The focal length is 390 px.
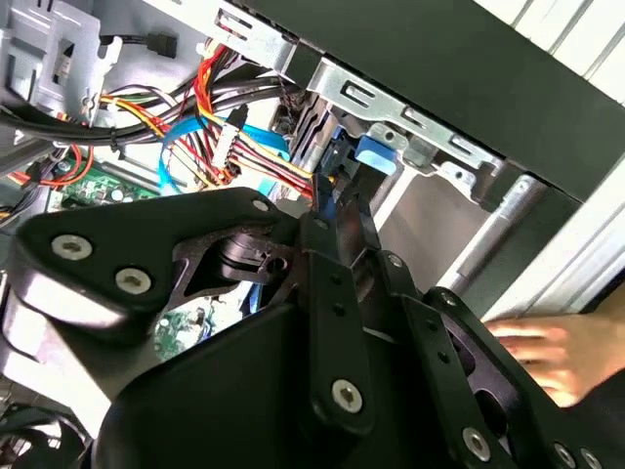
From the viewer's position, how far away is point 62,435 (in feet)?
1.11

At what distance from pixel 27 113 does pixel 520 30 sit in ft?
1.10

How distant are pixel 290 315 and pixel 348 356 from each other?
0.062 feet

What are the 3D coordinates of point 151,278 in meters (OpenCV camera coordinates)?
(-0.029, 0.009, 0.071)

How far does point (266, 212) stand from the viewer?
0.363ft

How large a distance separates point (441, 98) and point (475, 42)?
0.02 m

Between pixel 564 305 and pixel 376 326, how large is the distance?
15.61 inches

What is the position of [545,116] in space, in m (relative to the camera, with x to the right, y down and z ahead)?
(0.086, -0.042, 0.140)

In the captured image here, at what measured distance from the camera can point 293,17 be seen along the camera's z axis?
0.397 feet

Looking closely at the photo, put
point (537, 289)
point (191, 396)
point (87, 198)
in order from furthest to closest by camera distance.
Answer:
point (537, 289) > point (87, 198) > point (191, 396)

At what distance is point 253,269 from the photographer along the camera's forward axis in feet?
0.36

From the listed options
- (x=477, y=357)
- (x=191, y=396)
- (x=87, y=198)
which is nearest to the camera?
(x=191, y=396)

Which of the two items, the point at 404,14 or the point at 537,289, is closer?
the point at 404,14

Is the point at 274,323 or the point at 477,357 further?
the point at 477,357

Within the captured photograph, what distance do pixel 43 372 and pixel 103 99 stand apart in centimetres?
20.8

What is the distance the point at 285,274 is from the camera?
0.12 meters

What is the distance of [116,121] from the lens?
0.28 meters

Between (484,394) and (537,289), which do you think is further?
(537,289)

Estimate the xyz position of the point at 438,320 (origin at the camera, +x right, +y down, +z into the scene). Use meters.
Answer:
(0.032, 0.022, 0.097)

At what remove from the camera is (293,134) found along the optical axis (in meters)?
0.25

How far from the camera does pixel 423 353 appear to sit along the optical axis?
0.275 ft

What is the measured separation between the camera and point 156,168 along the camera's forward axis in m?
0.31

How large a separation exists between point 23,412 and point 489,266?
394 millimetres
